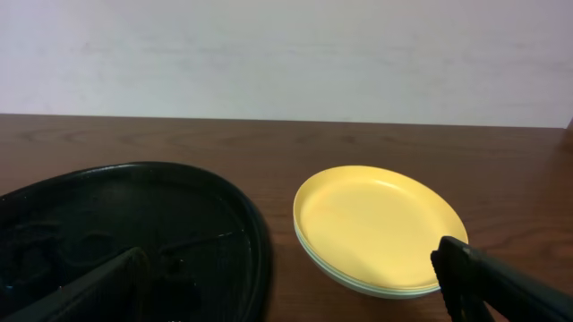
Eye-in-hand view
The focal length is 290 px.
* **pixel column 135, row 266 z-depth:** 8.8 cm
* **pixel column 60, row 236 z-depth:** 32.4 cm
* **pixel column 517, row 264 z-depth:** 30.1 cm
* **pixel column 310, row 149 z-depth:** 50.6 cm
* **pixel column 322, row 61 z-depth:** 55.8 cm
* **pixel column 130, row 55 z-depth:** 56.0 cm
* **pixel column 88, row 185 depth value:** 39.5 cm
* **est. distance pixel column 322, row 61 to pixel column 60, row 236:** 48.7 cm
